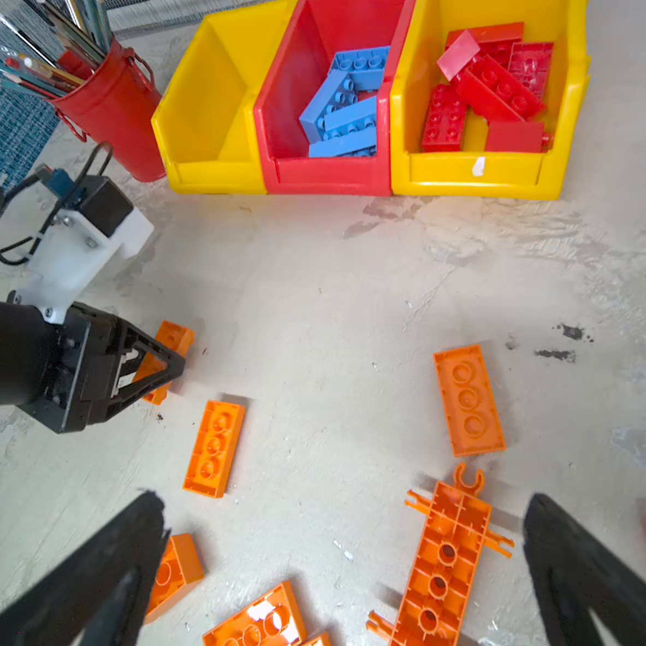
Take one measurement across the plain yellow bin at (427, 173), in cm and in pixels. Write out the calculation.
Physical size ≈ 12.0 cm
Opposite edges: (391, 95), (584, 95)
Apparent size = 584 - 391 = 193 px
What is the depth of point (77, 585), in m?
0.067
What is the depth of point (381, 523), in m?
0.241
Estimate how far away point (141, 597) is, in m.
0.086
